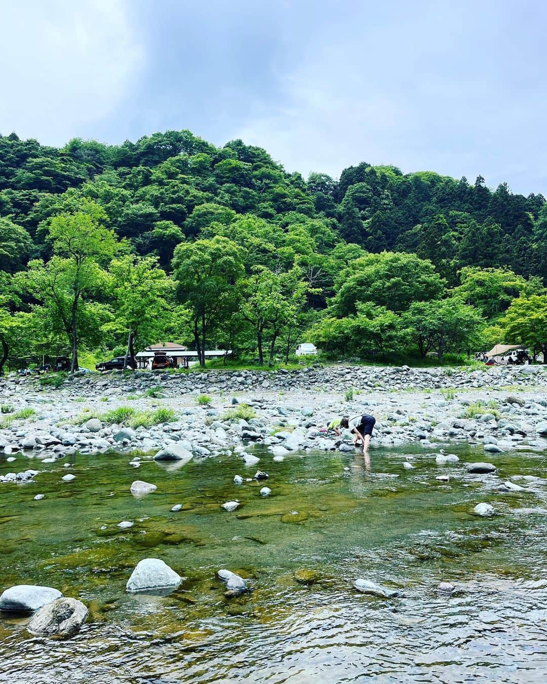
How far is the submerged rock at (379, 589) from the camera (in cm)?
344.9
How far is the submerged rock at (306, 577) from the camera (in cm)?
376.4
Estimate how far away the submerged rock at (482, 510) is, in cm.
533.2
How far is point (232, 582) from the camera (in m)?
3.594
